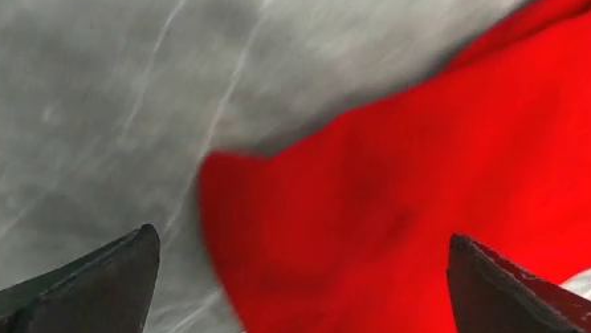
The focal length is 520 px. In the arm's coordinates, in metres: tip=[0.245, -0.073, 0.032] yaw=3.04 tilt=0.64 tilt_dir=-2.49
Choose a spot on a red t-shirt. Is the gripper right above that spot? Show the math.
Red t-shirt: at (496, 165)
Spot straight below the gripper: (269, 207)
Offset right in the image ≈ 0.084 m
Offset up in the image ≈ 0.004 m
Image right, in the arm's axes = (cos(yaw), sin(yaw)) = (cos(3.04), sin(3.04)) = (-0.995, 0.101)
Image up, in the arm's axes = (-sin(yaw), cos(yaw)) = (-0.101, -0.995)
Move = offset right × image right + offset up × image up = 0.084 × (-0.995, 0.101) + 0.004 × (-0.101, -0.995) = (-0.084, 0.005) m
New position = tip + move = (0.245, -0.073) + (-0.084, 0.005) = (0.161, -0.068) m
Length of the move = √((-0.084)² + 0.005²) = 0.084 m
Lined up (within 0.02 m)? 0.084 ≥ 0.02, so no
